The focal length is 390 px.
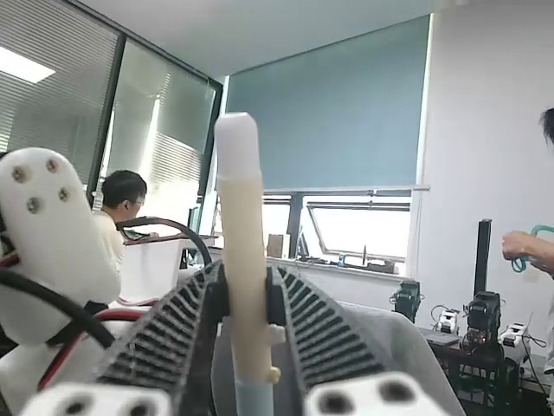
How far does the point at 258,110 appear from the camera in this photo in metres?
2.764

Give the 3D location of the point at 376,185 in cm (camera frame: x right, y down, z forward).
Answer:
(55.6, -9.6, 209.8)

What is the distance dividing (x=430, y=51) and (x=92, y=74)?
1.889 meters

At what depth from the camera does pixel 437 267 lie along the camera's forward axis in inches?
70.56

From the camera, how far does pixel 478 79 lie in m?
1.841

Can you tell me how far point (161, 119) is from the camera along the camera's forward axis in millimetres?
2741

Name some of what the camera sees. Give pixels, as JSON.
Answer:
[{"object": "white pen", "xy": [240, 225]}]

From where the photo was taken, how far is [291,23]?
232.3cm

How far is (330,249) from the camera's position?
2.229 meters

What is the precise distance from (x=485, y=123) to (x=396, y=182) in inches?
18.72

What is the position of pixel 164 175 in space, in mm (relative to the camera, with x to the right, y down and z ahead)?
(-768, -201, 2792)

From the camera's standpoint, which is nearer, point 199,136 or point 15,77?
point 15,77

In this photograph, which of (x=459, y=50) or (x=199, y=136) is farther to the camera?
(x=199, y=136)

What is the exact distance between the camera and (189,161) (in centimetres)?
293.2

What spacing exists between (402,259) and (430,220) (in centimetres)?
24.0

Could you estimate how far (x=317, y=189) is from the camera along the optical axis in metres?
2.333

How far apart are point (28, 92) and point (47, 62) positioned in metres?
0.198
